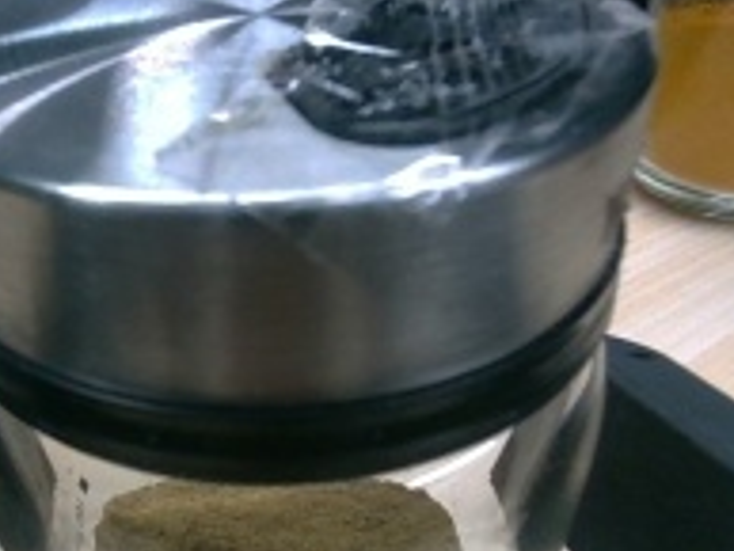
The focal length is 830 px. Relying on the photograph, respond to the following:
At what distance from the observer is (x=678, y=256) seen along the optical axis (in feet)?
0.68

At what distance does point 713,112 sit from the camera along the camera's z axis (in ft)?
0.67

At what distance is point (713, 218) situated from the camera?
22.2 centimetres

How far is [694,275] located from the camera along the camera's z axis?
7.94 inches

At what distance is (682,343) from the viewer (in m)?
0.18

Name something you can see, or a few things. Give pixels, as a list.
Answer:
- steel-lidded jar (268, 336)

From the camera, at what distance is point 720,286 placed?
0.649ft
